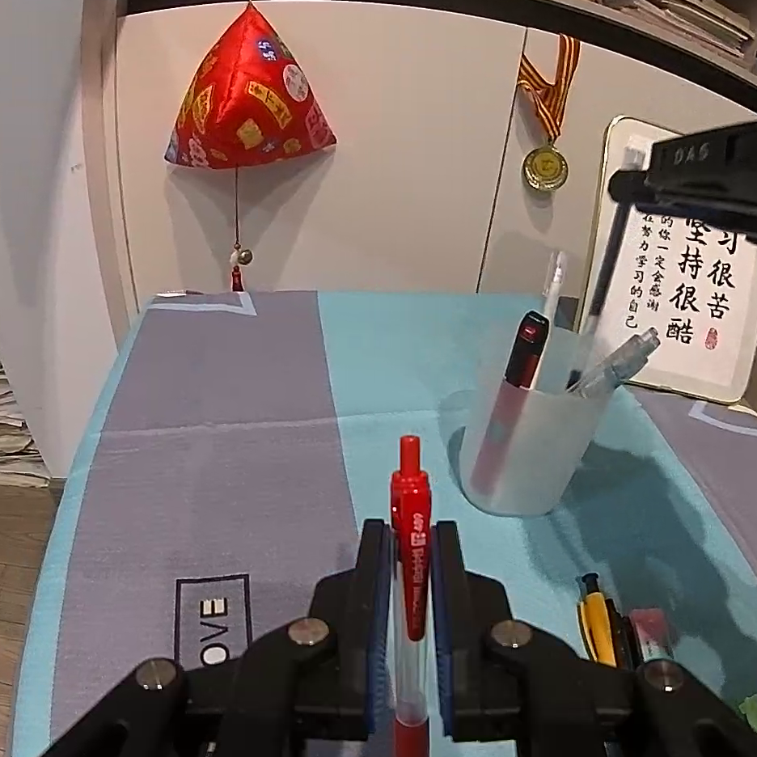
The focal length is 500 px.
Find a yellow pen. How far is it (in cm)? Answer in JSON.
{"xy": [598, 628], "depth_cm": 22.4}
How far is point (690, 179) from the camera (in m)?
0.14
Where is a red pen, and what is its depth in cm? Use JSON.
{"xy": [412, 571], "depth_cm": 11.4}
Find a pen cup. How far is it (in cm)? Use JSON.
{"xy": [523, 450], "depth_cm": 25.2}
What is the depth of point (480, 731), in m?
0.07
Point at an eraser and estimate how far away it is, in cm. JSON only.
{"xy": [650, 632], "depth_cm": 22.3}
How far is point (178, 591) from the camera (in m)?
0.22
